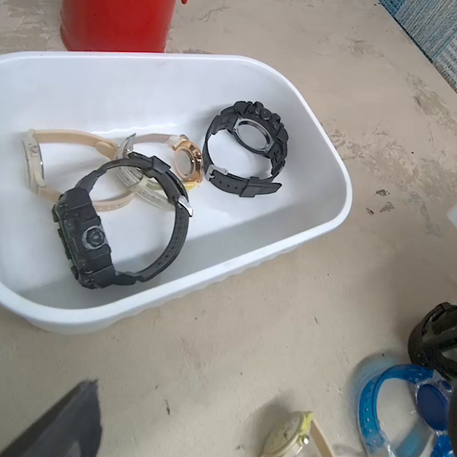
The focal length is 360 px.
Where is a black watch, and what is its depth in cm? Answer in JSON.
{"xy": [81, 231], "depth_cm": 18.9}
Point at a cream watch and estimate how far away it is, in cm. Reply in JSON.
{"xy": [299, 430], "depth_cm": 20.4}
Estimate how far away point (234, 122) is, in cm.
31.5
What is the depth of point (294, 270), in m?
0.29
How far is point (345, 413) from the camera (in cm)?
25.1
